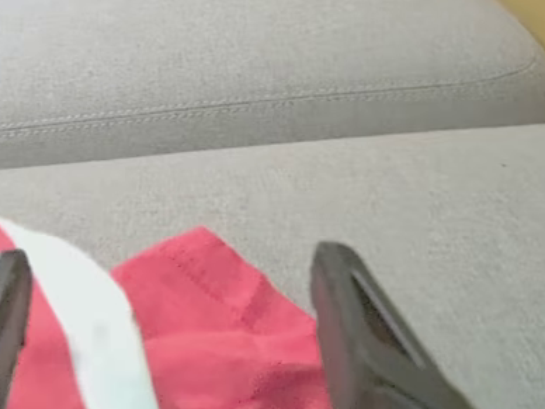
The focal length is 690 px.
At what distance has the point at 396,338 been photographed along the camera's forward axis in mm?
93

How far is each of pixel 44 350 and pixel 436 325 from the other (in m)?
0.15

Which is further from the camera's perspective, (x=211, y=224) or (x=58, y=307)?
(x=211, y=224)

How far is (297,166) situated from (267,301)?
129 millimetres

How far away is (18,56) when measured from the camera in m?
0.56

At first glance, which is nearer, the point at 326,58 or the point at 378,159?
the point at 378,159

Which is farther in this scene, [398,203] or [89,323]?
[398,203]

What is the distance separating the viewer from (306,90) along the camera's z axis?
0.53 metres

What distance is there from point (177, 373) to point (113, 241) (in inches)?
4.56

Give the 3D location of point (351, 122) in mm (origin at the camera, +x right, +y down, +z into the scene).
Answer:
(56, -59, 525)

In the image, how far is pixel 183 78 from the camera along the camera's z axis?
1.745ft

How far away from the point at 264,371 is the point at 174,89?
0.37 m

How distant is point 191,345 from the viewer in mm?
198

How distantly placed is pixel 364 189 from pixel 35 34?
0.39 m

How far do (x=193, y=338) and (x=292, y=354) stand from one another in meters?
0.03

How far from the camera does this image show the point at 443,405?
8.0 cm

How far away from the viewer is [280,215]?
30.6 centimetres

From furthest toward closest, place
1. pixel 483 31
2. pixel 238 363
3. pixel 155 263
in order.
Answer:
pixel 483 31 → pixel 155 263 → pixel 238 363

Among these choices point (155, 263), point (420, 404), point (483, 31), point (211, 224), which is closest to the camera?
point (420, 404)

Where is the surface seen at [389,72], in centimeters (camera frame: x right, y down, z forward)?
(8.5, -9.7, 53.4)

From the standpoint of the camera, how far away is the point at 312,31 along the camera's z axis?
568mm

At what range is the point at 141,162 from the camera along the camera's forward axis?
366mm

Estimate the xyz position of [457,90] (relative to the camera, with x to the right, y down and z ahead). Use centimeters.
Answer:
(13.2, -8.3, 53.5)
